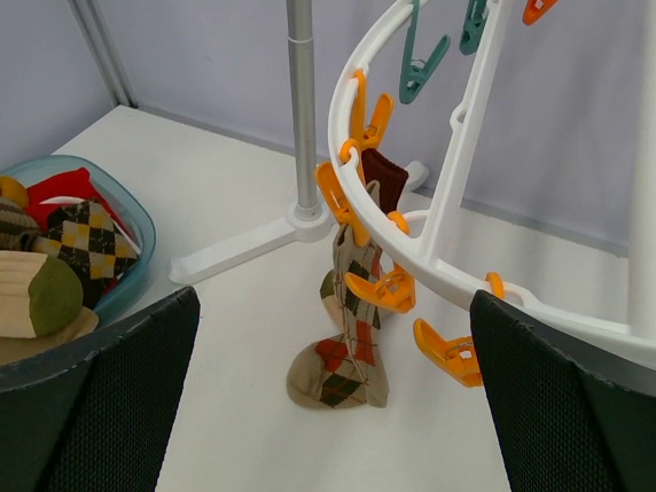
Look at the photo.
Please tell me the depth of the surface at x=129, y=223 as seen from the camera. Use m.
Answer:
approximately 0.504 m
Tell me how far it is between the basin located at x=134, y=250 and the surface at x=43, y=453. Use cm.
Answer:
approximately 42.5 cm
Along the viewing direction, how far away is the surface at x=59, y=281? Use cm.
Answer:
approximately 40.2 cm
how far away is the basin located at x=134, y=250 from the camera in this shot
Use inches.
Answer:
approximately 18.5 in
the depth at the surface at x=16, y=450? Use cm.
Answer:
approximately 6.9 cm
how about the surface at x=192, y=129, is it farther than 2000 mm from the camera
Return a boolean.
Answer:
false
